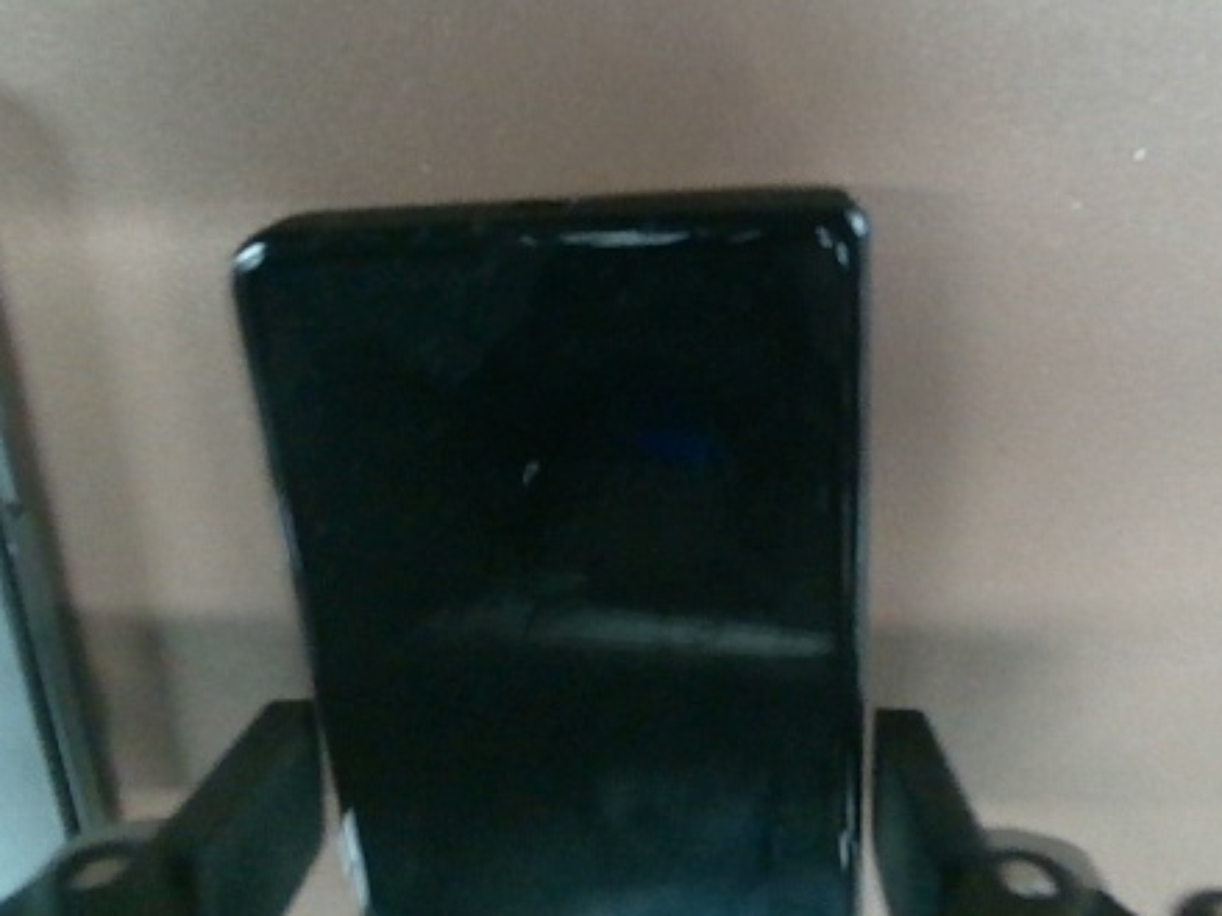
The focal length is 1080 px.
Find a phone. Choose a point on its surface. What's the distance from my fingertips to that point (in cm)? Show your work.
Where the fingertips would meet: at (607, 744), depth ≈ 16.4 cm
Phone: at (563, 430), depth ≈ 12.0 cm
Forward = object depth - fingertip depth = 12.0 - 16.4 = -4.4 cm
Right of the fingertips ≈ -0.2 cm
Down from the fingertips ≈ -5.1 cm
Distance = sqrt(forward^2 + right^2 + down^2) = sqrt((-4.4)^2 + (-0.2)^2 + (-5.1)^2) = 6.7 cm
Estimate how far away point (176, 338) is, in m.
0.13
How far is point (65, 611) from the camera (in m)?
0.15
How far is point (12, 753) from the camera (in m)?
0.15
